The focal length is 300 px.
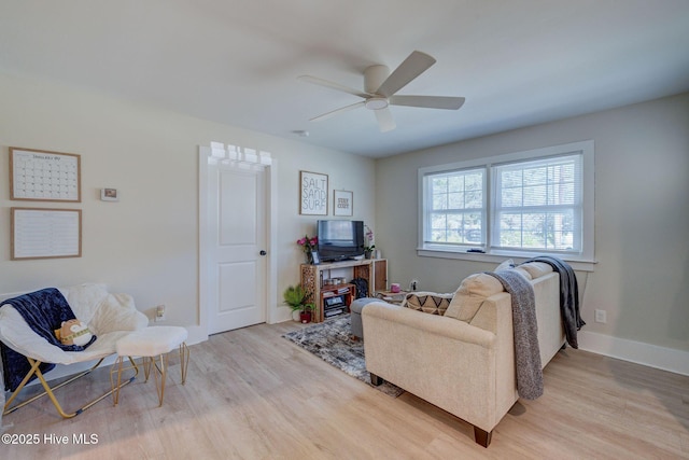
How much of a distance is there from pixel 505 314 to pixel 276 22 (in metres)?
2.13

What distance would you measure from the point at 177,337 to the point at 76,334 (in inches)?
28.4

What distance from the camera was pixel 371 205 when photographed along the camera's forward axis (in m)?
5.16

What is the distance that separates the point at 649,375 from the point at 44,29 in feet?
16.6

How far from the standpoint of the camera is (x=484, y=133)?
12.0ft

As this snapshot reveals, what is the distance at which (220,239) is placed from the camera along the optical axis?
347cm

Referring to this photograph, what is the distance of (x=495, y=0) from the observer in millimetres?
1521

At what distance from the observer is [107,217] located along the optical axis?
2.69 m

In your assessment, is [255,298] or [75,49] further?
[255,298]

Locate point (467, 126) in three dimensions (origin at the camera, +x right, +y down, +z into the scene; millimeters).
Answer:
(1431, -1200, 3434)

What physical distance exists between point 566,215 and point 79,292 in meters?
4.69

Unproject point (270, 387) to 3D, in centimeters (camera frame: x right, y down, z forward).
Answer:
(-58, 123, 231)

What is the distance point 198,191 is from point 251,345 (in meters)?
1.75

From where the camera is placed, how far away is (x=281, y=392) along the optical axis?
224 centimetres

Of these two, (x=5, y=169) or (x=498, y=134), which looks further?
(x=498, y=134)

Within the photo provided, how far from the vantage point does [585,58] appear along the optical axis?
2053 millimetres

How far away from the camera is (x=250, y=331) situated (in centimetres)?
354

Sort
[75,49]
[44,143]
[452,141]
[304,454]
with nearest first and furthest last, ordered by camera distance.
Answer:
1. [304,454]
2. [75,49]
3. [44,143]
4. [452,141]

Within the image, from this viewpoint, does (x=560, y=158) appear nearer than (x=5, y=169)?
No

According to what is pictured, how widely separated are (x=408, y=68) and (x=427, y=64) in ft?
0.36

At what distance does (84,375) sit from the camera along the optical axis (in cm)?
248

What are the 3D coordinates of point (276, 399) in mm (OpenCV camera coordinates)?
(-500, 1236, 2162)

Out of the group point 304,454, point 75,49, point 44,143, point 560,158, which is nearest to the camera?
point 304,454
